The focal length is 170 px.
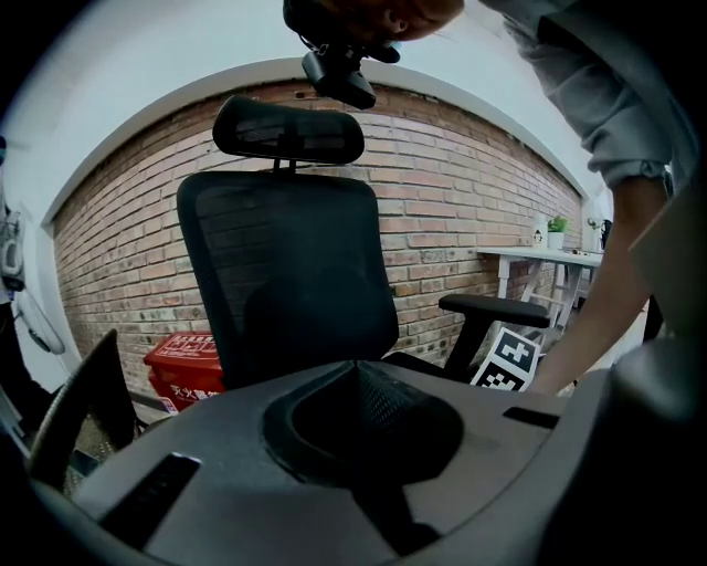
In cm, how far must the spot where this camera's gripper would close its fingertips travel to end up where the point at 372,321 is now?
35.4

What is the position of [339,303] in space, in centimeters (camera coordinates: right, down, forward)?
(-3.7, 5.7, 41.3)

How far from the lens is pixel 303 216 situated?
0.39 m

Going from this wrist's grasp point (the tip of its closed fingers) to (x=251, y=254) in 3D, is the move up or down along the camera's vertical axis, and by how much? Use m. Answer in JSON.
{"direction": "up", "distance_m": 0.109}

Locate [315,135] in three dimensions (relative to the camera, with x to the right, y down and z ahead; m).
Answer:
(-0.100, -0.374, 0.338)

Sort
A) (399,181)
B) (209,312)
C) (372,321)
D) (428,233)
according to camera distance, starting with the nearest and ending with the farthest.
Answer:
(209,312) → (372,321) → (399,181) → (428,233)

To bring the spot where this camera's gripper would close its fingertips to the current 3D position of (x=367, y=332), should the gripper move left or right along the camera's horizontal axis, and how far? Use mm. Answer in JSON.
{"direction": "right", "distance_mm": 28}

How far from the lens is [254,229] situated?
1.074ft

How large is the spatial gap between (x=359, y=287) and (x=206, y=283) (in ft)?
1.18

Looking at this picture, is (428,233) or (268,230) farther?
(428,233)

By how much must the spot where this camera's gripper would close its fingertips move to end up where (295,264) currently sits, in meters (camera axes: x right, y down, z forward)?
(-0.143, -0.091, 0.258)

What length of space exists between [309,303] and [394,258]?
37.3cm

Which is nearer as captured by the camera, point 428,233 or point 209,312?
point 209,312

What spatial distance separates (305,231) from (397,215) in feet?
1.17

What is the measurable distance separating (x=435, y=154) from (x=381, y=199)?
0.34 m

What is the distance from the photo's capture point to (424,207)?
23.24 inches

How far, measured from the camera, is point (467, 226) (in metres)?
0.65

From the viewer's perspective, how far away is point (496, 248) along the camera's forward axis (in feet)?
2.25

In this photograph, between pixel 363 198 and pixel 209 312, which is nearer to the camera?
pixel 209 312

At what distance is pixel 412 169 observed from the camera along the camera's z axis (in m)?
0.55

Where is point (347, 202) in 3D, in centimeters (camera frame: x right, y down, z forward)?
(-2.0, -23.2, 46.4)

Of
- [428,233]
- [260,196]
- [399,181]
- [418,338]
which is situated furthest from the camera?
[418,338]

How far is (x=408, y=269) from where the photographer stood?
62.7cm

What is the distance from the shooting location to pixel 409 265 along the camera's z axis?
2.051 feet

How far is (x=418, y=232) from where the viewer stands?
1.991 ft

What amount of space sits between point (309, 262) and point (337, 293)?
0.337 ft

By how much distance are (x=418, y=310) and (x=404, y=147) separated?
66.4 cm
